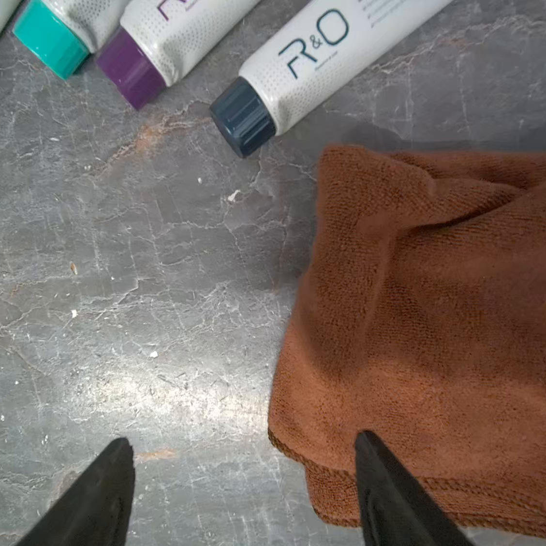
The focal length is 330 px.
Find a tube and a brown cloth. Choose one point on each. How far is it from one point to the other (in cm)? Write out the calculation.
Tube: pixel (336, 35), depth ≈ 13.2 cm
Brown cloth: pixel (501, 281), depth ≈ 13.2 cm
Offset across the image ≈ 11.5 cm
Depth offset = 13.2 - 13.2 = 0.0 cm
Total distance = sqrt(offset across the image^2 + depth offset^2) = sqrt(11.5^2 + 0.0^2) = 11.5 cm
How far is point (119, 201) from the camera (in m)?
0.18
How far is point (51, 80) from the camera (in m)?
0.18
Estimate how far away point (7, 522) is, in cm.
21.4
